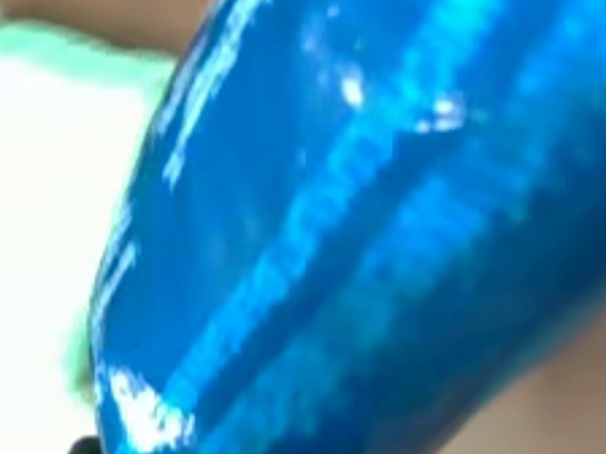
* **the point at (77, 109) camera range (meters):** 0.269
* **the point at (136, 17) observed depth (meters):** 0.278
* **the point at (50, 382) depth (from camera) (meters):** 0.273
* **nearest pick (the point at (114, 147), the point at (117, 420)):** point at (117, 420)
